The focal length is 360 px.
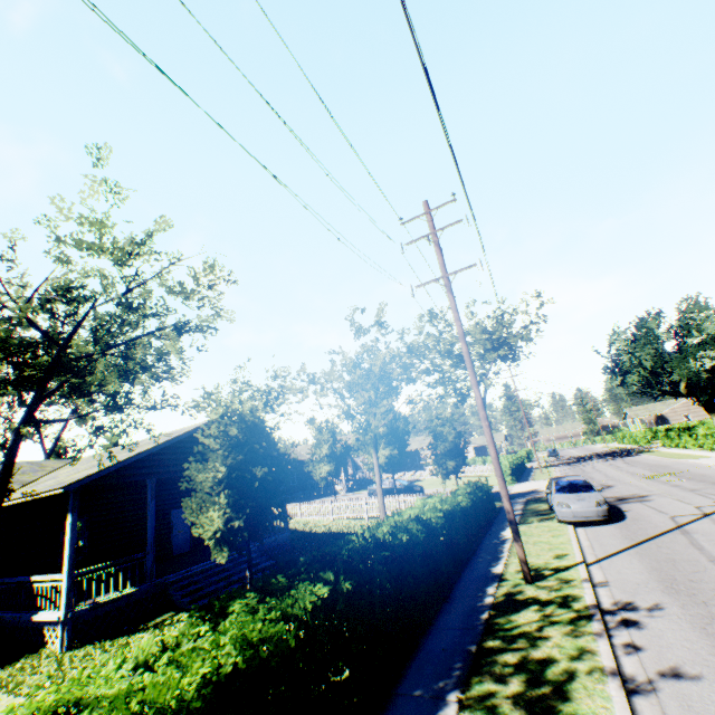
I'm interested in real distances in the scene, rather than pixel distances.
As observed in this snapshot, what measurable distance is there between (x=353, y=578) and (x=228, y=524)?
209 inches

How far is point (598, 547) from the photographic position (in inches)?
441

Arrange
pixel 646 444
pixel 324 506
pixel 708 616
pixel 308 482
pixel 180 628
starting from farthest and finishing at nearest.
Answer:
pixel 646 444 → pixel 308 482 → pixel 324 506 → pixel 708 616 → pixel 180 628

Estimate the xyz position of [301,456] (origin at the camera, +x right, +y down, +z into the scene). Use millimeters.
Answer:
(-6549, 11477, 41500)

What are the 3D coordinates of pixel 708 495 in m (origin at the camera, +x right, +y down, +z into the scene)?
(15.18, 5.96, 15.45)

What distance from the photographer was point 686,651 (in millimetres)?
5578

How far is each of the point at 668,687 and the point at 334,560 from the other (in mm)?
5202

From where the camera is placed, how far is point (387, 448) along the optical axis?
24734 mm

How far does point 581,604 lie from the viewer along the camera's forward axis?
743cm

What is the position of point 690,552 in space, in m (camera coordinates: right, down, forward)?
(8.85, 5.17, 9.48)

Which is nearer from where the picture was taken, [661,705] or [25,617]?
[661,705]

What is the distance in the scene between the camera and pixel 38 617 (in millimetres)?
10352

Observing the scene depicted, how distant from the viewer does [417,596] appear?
797 cm

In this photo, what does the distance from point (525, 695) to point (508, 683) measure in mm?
360

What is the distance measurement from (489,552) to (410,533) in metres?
5.13

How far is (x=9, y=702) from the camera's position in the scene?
779cm

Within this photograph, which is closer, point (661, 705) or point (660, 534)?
point (661, 705)

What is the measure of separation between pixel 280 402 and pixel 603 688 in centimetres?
6320

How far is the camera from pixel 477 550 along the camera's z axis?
42.3 feet

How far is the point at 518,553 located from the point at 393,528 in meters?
3.43

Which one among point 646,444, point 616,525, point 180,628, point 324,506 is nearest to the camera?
point 180,628

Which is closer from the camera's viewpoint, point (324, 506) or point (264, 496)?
point (264, 496)

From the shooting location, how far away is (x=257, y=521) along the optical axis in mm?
10148
